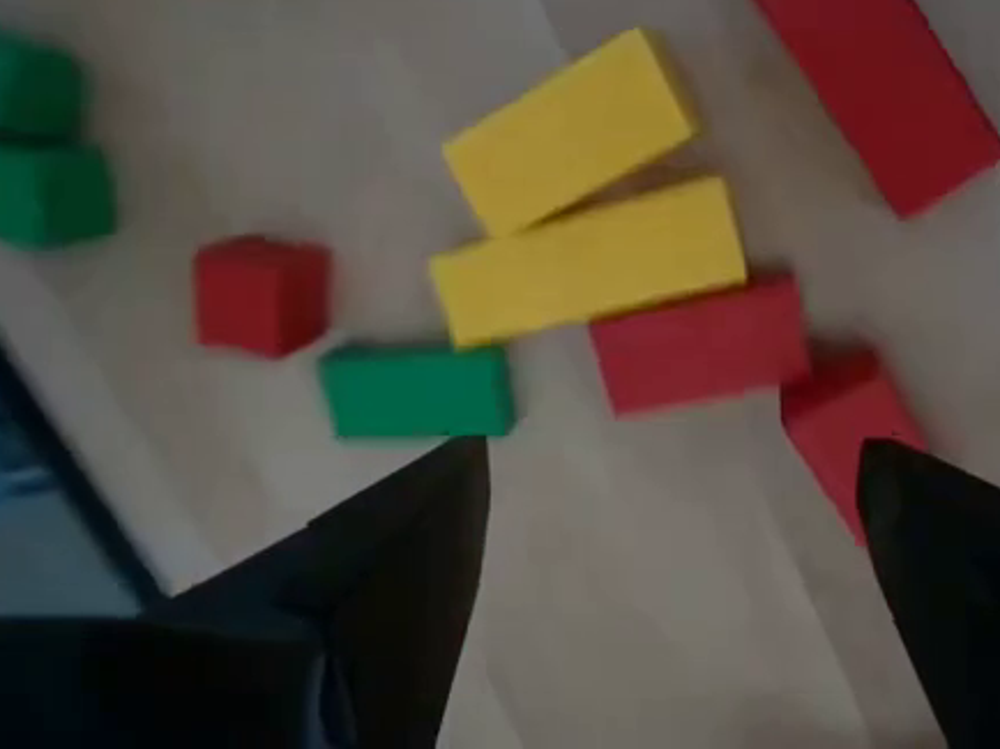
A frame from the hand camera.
Q1. How far left or right should I steer the arm to line up with the toy blocks located at (x=586, y=263)? [cm]
A1. Left 1.5 cm.

Q2. At what distance from the camera does the toy blocks located at (x=586, y=263) appear? [cm]
A2. 21.2 cm.

